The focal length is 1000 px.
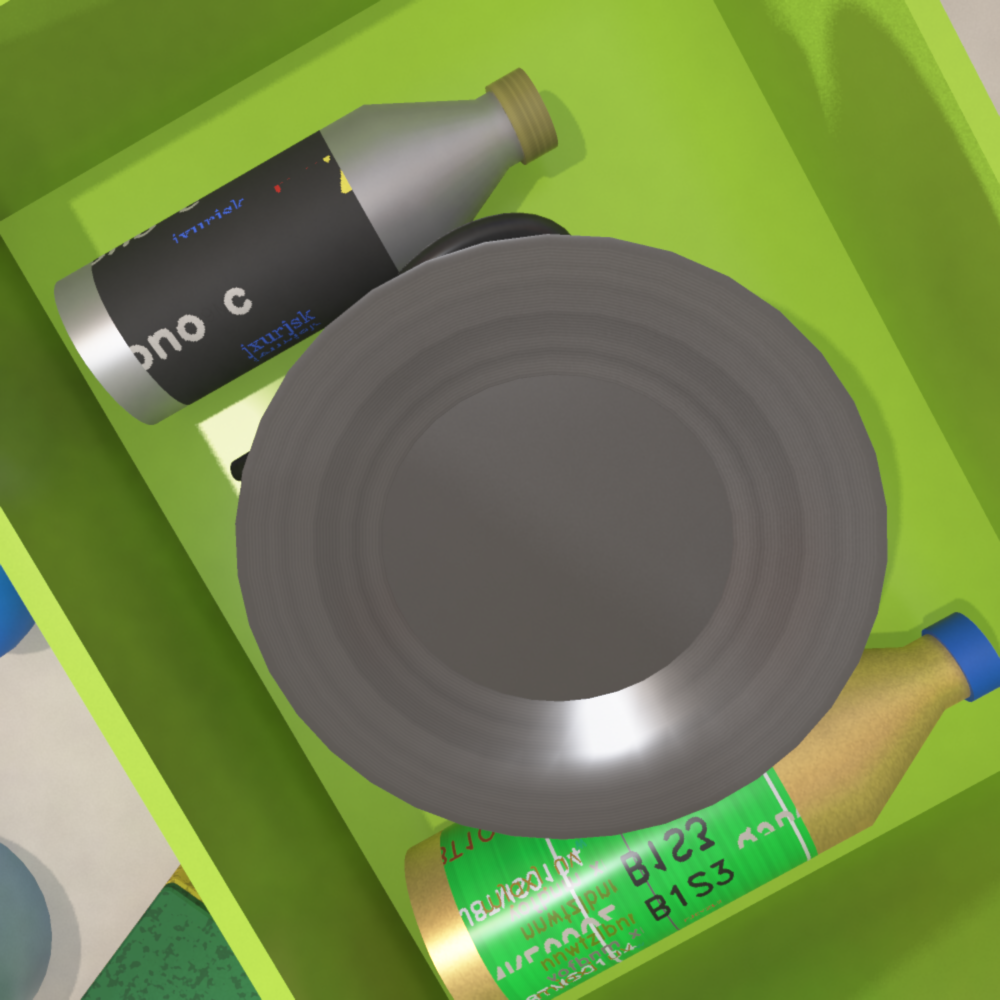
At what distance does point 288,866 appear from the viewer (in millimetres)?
333

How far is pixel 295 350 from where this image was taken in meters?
0.393

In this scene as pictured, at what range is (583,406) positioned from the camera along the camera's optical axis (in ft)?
0.981

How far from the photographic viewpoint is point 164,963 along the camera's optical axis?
0.384 metres

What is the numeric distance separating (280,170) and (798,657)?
0.758 ft

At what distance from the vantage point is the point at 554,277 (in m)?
0.275

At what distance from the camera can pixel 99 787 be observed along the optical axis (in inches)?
16.05

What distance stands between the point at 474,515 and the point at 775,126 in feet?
0.663

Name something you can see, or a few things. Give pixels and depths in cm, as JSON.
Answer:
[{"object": "bottle", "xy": [292, 243], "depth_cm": 33.2}]

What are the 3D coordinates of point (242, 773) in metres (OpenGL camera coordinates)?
(-0.087, -0.092, -0.337)

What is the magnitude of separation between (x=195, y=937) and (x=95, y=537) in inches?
6.53

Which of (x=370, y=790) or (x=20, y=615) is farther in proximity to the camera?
(x=370, y=790)

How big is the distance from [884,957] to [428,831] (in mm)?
174

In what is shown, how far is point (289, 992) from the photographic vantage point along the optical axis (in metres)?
0.289

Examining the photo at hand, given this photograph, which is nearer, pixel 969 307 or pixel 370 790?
pixel 969 307

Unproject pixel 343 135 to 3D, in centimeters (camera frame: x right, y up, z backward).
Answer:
(-5.2, 12.2, -33.5)

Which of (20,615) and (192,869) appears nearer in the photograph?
(192,869)

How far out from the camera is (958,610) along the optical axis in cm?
40.0
